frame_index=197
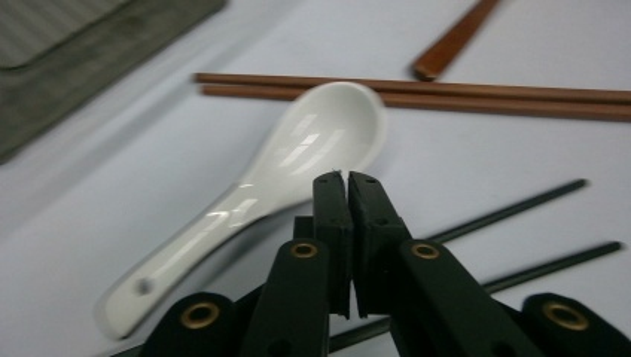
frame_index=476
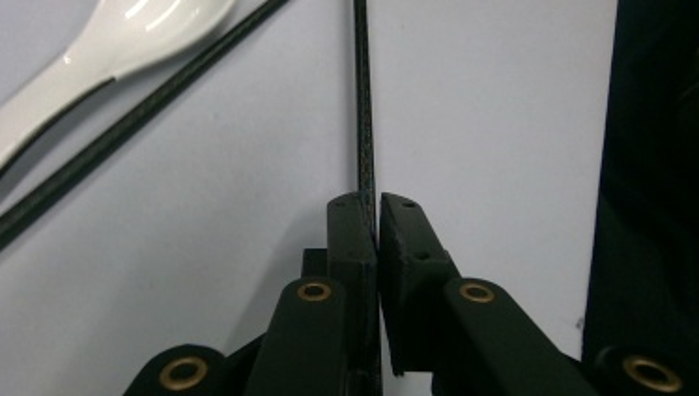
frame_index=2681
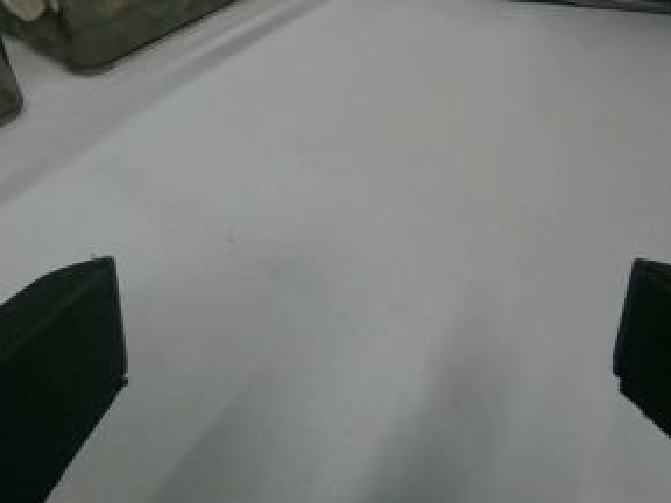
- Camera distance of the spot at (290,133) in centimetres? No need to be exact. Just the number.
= 20
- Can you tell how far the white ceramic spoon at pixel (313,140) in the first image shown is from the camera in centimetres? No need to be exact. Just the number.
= 14
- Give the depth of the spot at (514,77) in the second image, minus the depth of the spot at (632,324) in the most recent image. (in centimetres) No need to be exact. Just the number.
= 8
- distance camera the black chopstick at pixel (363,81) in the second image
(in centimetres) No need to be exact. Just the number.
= 14
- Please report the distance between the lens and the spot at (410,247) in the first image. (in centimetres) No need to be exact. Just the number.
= 7
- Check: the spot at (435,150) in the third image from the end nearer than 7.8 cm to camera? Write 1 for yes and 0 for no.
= 0
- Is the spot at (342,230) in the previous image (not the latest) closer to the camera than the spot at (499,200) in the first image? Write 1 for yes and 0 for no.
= 1
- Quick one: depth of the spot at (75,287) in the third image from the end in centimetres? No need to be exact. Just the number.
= 12
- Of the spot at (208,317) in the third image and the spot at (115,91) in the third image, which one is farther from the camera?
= spot at (115,91) in the third image
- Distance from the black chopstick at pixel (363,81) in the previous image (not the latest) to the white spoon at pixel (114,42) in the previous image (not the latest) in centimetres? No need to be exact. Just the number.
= 8
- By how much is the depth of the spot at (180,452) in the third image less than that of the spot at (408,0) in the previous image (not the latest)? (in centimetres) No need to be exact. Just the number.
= 5
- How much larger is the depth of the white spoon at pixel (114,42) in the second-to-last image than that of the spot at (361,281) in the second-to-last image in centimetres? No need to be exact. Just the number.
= 5
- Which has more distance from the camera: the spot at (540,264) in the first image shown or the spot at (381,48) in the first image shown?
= spot at (381,48) in the first image shown
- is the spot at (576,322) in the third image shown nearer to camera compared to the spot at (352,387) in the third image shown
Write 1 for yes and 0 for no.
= 0
